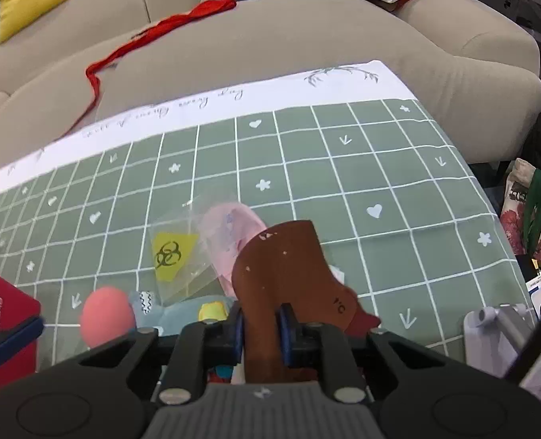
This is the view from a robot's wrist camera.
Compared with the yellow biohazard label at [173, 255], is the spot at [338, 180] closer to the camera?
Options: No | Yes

No

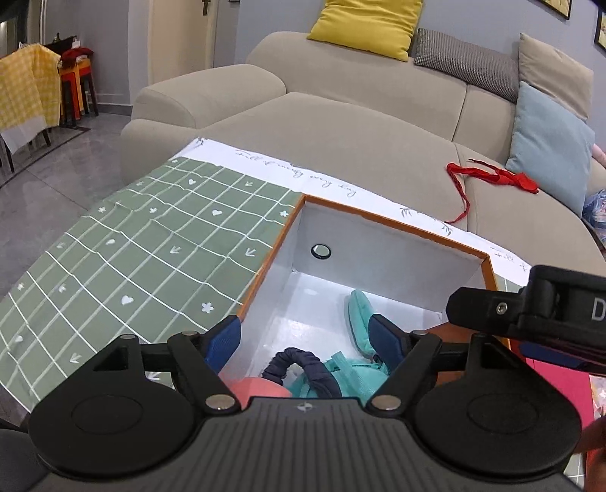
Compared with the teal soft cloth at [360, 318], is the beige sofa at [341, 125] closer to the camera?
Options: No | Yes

No

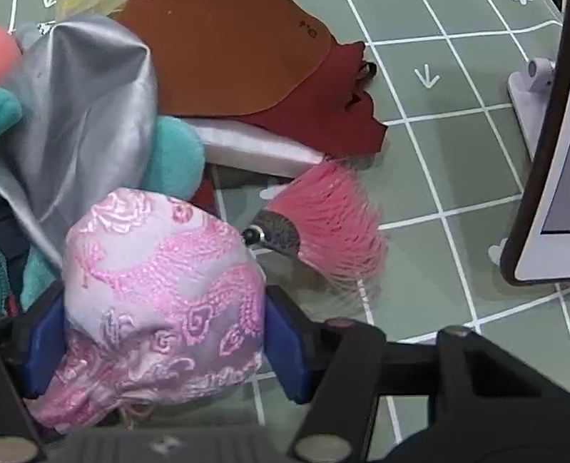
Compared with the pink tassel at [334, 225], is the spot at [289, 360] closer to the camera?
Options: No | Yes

Yes

